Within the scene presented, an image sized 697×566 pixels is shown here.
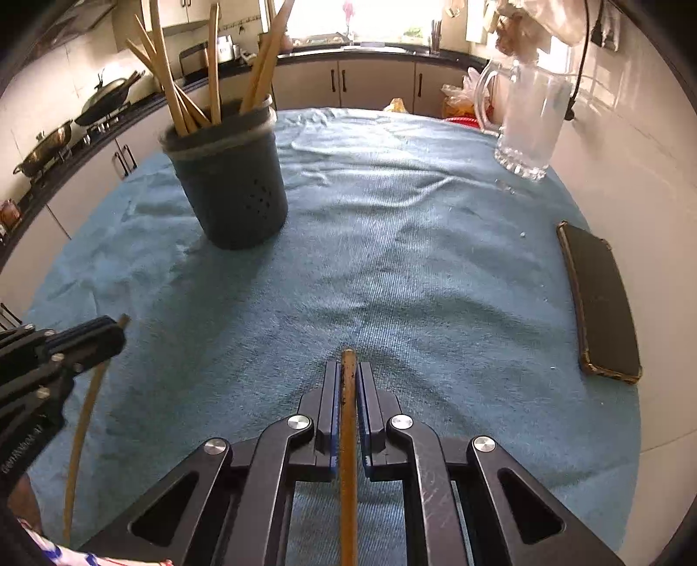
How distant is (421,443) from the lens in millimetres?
68

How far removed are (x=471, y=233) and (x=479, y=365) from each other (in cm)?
11.4

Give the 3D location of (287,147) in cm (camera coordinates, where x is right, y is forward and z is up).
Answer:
(-7.2, 29.5, 19.5)

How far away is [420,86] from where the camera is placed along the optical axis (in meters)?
0.92

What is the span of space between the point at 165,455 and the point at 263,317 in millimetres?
109

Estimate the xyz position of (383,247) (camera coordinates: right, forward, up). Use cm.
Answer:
(2.9, 19.0, 3.9)

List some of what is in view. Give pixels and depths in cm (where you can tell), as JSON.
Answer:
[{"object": "dark perforated plastic holder", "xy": [231, 183], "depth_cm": 14.9}, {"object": "glass mug", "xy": [529, 126]}]

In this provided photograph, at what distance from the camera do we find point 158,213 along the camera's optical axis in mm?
239

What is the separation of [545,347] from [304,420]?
0.521 feet

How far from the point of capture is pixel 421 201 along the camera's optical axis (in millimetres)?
220

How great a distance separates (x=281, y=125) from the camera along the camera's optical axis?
350mm

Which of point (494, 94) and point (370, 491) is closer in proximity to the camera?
point (370, 491)

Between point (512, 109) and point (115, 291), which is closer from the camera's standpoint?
point (115, 291)

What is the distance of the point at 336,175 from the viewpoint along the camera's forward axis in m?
0.25

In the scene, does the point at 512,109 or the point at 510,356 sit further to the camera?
the point at 512,109

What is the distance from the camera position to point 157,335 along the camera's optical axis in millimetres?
156

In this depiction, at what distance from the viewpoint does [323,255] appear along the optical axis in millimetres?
188

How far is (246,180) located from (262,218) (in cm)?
3.5
